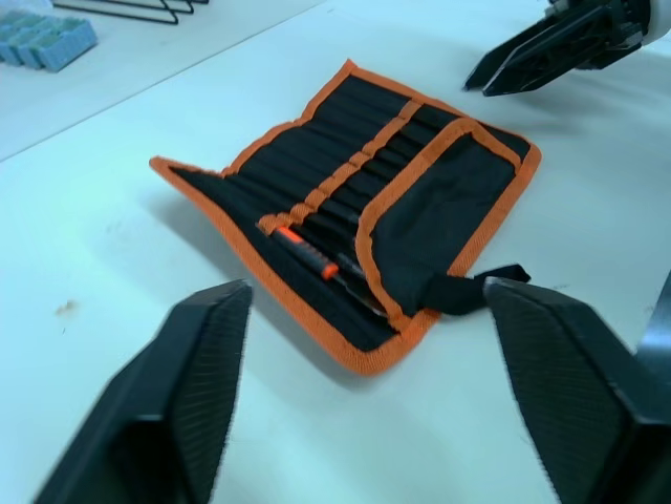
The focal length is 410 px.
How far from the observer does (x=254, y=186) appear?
247 mm

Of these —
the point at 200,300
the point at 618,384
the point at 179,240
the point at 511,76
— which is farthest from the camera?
the point at 511,76

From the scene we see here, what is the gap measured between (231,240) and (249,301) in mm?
112

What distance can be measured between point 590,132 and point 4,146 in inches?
16.59

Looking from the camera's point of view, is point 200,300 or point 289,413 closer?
point 200,300

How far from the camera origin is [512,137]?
0.896 ft

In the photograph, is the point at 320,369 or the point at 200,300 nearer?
the point at 200,300

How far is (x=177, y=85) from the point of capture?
33.7 centimetres

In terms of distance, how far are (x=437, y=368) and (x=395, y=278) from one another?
5.0cm

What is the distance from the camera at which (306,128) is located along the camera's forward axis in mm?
284

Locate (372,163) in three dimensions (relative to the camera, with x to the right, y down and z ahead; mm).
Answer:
(23, -54, 258)

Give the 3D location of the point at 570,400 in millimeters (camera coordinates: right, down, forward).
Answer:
(40, 25, 68)

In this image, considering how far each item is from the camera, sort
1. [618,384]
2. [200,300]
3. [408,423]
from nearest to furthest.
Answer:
[618,384], [200,300], [408,423]

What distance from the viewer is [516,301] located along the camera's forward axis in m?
0.089

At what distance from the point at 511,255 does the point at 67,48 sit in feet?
1.364

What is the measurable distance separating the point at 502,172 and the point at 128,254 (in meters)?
0.226

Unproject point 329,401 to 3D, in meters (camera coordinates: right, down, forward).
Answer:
(-0.003, 0.063, 0.169)

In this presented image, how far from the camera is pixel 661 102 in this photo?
0.289m

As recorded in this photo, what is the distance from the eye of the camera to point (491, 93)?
11.62 inches

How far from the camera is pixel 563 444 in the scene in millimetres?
70

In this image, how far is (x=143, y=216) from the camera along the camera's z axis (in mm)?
239

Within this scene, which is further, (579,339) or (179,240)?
(179,240)

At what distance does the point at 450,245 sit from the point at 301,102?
0.162 meters
